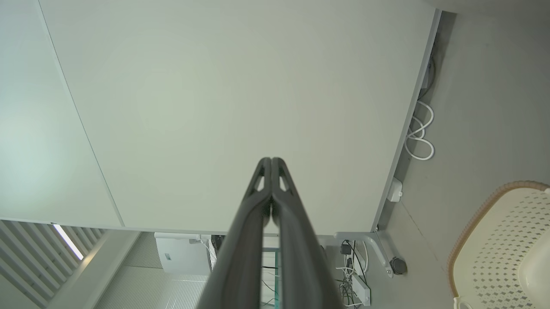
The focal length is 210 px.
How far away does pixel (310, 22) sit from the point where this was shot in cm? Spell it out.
fifty-eight centimetres
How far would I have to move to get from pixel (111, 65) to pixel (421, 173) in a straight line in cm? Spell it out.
one hundred ten centimetres
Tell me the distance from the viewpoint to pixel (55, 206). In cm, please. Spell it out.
ninety-four centimetres
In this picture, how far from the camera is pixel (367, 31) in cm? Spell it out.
fifty-nine centimetres
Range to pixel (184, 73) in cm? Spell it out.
sixty-five centimetres
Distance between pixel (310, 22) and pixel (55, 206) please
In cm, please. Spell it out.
one hundred thirty-three centimetres
